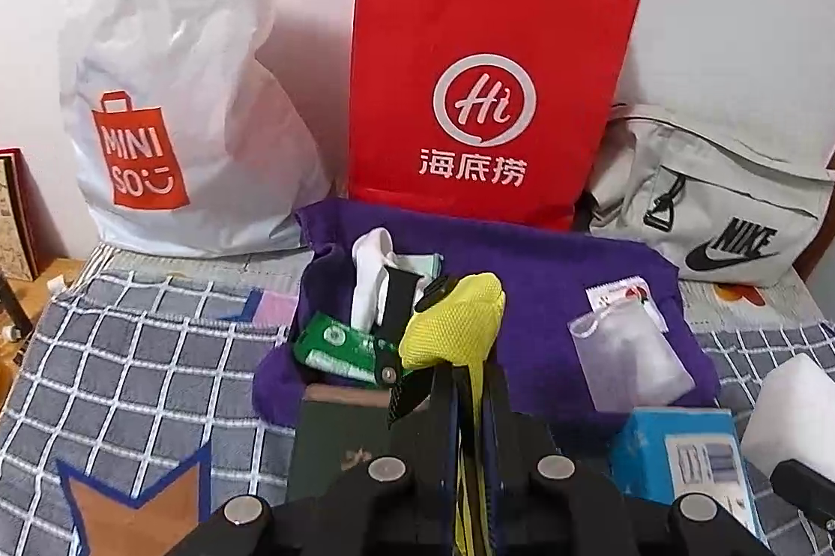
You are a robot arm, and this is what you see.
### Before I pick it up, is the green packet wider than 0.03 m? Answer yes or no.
yes

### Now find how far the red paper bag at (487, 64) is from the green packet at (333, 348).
approx 0.252 m

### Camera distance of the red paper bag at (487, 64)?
Maybe 0.348 m.

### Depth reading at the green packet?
That's 0.328 m.

